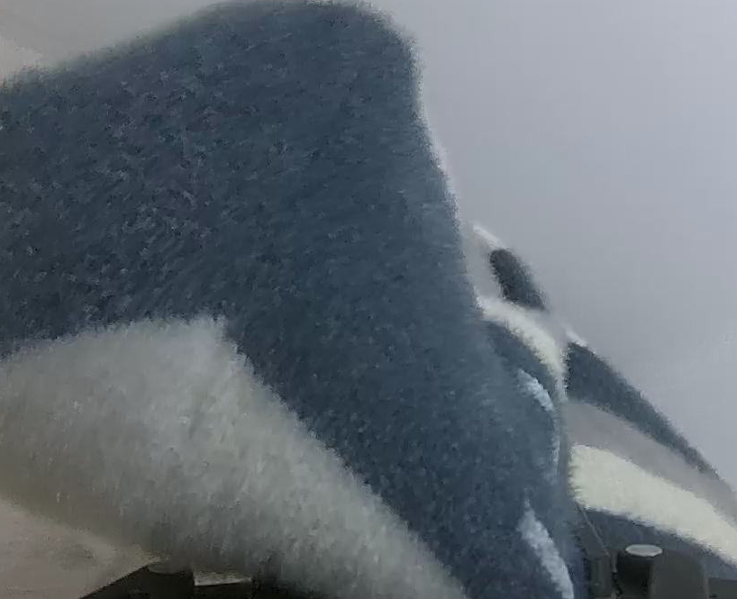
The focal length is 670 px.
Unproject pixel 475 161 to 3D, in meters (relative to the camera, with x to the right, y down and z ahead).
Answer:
(0.171, -0.229, 1.093)

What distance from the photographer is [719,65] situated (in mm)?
976

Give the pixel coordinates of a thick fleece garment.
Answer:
(194,269)

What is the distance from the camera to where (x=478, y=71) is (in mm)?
1025

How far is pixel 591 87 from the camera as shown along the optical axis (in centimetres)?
102.3

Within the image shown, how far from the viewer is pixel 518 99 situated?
3.420 ft

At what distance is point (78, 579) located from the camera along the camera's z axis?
0.328 m

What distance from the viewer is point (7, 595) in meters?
0.288

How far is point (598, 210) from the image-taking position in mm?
1121

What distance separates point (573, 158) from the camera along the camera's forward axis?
108.2 cm

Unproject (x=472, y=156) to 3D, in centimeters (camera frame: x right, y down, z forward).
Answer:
(16.6, -23.8, 108.9)
